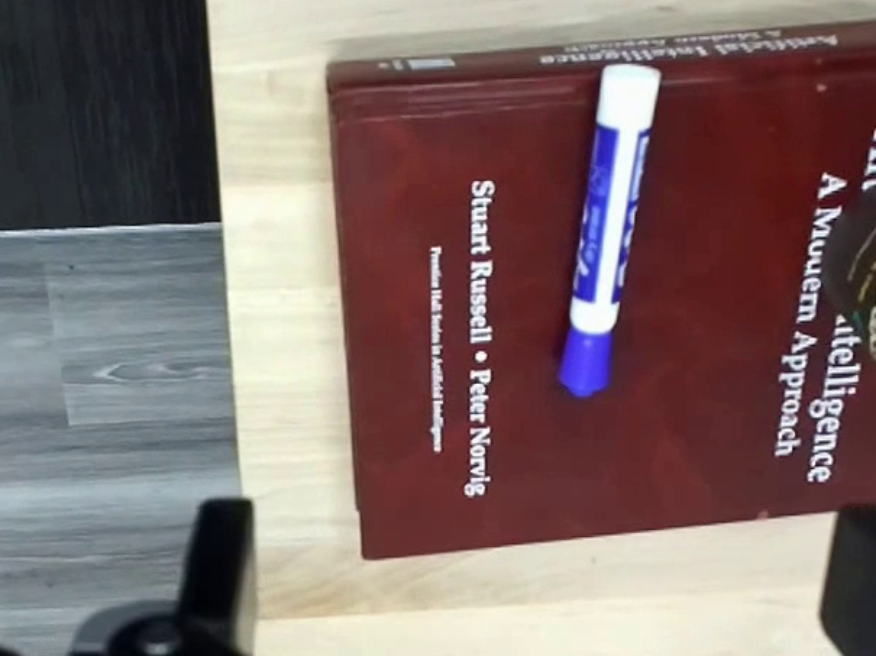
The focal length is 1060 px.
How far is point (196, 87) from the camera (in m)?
1.216
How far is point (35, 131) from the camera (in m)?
1.226
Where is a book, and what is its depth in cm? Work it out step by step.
Location: (716, 296)
Opposite edges: (669, 38), (709, 524)
Size in pixels = sqrt((709 - 669)**2 + (524 - 38)**2) = 488 px
Physical size ~ 20.1 cm
Depth = focal length * physical size / size in pixels = 1060 * 20.1 / 488 = 43.7 cm
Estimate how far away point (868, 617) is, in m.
0.147
